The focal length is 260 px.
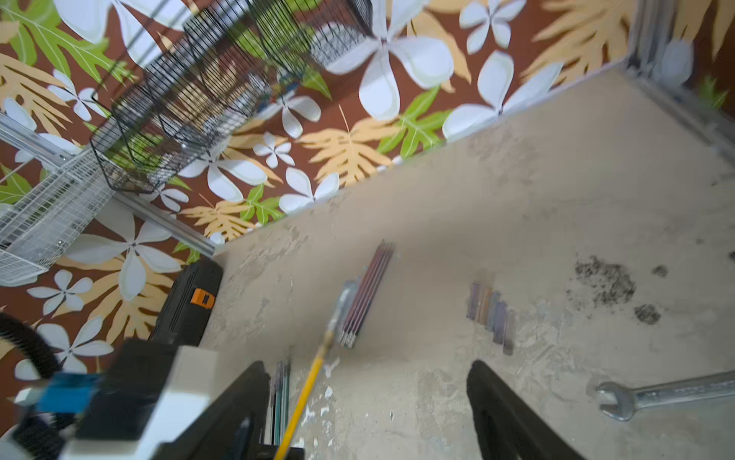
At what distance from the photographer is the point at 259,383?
8.9cm

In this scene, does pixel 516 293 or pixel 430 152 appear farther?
pixel 430 152

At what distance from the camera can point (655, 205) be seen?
0.307m

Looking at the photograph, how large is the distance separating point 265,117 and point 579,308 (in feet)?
2.056

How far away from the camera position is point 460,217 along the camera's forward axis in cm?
44.0

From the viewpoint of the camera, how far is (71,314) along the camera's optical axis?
2.009 feet

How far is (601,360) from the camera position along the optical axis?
10.33 inches

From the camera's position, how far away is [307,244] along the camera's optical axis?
63.1 centimetres

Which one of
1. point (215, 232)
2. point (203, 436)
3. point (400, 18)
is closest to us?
point (203, 436)

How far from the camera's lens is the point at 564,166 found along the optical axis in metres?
0.391

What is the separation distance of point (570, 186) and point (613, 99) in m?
0.169

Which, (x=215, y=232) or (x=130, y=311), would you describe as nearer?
(x=130, y=311)

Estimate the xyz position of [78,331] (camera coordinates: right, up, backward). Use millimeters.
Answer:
(-687, -228, -615)

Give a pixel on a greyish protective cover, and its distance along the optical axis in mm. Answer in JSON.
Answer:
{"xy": [343, 303], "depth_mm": 476}

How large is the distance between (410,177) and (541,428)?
0.522 m

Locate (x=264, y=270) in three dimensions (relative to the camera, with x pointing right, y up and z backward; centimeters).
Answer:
(-26.4, -10.0, -67.3)

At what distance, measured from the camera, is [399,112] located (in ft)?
1.808

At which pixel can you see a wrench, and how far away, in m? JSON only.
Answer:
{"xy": [668, 391], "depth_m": 0.229}

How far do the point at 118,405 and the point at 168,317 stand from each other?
702 mm
